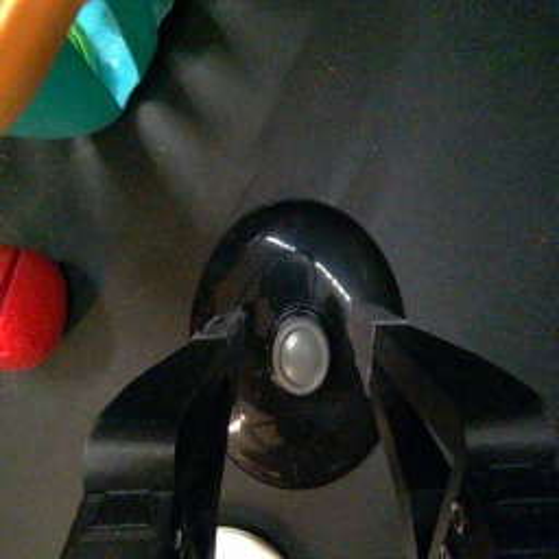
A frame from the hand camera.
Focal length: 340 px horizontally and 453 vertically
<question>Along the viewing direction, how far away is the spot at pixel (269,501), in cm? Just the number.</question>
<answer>19.2</answer>
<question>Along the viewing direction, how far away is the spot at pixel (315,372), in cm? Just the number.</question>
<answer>16.1</answer>
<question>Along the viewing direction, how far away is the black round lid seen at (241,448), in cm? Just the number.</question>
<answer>18.5</answer>
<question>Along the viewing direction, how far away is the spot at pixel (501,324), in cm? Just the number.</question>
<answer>19.4</answer>
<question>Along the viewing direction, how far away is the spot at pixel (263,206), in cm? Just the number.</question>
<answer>19.2</answer>
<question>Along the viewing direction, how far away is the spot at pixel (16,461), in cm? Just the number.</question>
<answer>19.2</answer>
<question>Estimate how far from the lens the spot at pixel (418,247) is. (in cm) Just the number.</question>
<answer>19.4</answer>
